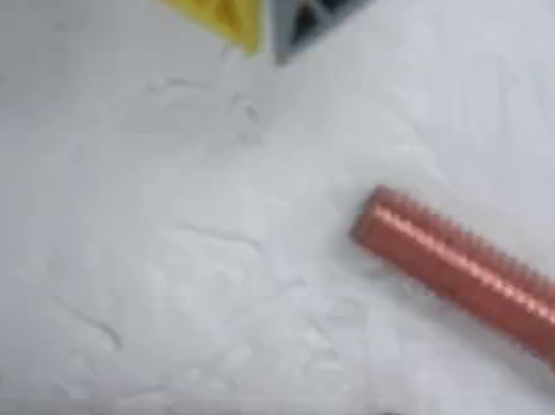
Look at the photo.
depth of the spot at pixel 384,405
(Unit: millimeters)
The depth is 149mm.
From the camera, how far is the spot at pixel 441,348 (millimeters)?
Looks like 151mm.
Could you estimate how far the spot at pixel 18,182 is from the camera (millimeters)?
Estimated at 150mm.
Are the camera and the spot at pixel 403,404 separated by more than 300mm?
no
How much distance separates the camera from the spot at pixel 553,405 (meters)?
It's roughly 0.148m from the lens.
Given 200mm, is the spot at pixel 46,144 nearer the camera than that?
yes
